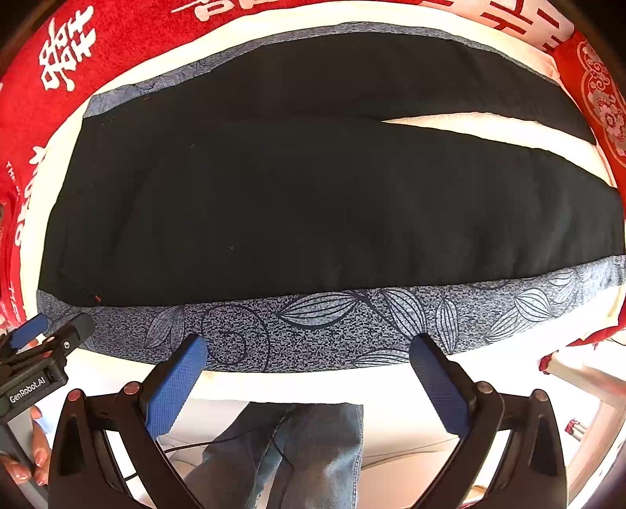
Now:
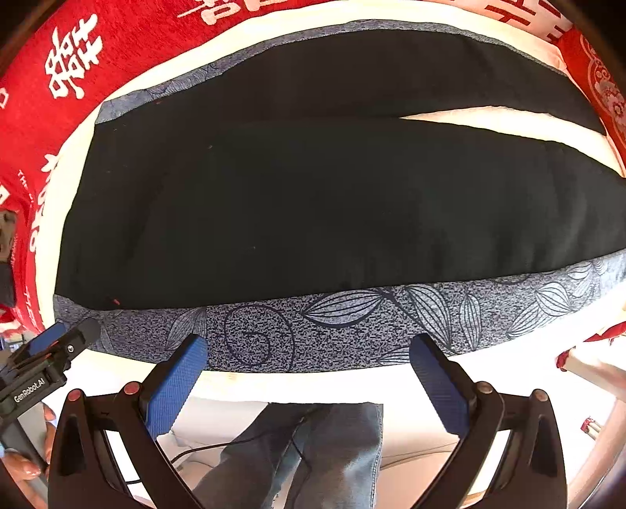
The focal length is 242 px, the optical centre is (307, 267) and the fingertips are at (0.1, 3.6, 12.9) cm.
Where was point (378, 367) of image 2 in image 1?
[353, 369]
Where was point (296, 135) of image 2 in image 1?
[279, 135]
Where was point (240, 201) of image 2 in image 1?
[220, 199]
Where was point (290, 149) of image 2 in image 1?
[272, 149]
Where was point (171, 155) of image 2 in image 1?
[156, 151]
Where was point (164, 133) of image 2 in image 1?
[150, 129]
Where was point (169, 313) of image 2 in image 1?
[148, 311]
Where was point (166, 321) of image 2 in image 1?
[145, 318]
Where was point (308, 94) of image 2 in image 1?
[295, 94]
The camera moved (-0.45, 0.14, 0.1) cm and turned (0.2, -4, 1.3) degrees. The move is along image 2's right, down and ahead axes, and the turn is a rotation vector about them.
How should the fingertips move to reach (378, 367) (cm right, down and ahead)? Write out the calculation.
Match in image 1: (353, 369)
Lens distortion: small
Without the rotation = (353, 369) rotated by (-0.2, 4, -1.3) degrees = (373, 370)
Disparity in x = 373 - 378 = -5 px, too small to triangulate
Depth ~ 14.7 cm
Right of the camera ~ 4.8 cm
Down from the camera ~ 6.7 cm
From the fingertips = (right, down, depth) - fingertips = (4.8, 6.7, 14.7) - (0.1, 3.6, 12.9) = (4.7, 3.1, 1.8) cm
Between the fingers? no
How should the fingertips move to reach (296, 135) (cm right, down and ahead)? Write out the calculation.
Match in image 1: (279, 135)
Lens distortion: too large to triangulate
Depth ~ 14.2 cm
Right of the camera ~ -0.7 cm
Down from the camera ~ -8.6 cm
From the fingertips = (right, down, depth) - fingertips = (-0.7, -8.6, 14.2) - (0.1, 3.6, 12.9) = (-0.8, -12.2, 1.3) cm
Between the fingers? no
